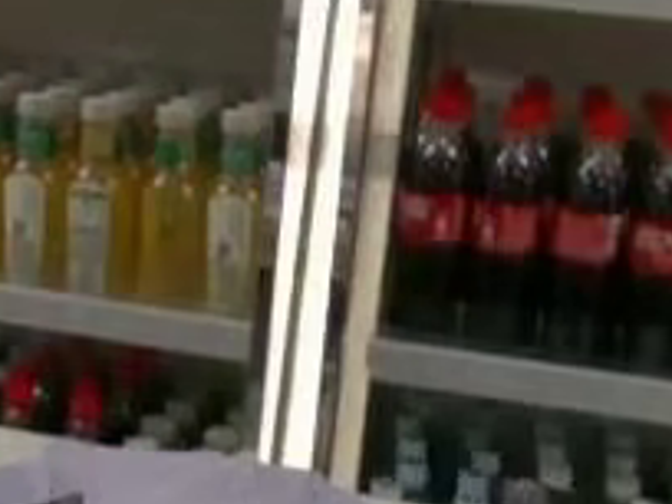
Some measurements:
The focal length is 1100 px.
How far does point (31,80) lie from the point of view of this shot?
46.3 inches
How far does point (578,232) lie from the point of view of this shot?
39.3 inches
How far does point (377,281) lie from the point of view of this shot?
39.3 inches
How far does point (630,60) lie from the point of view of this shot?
50.2 inches
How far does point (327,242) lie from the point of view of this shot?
36.0 inches
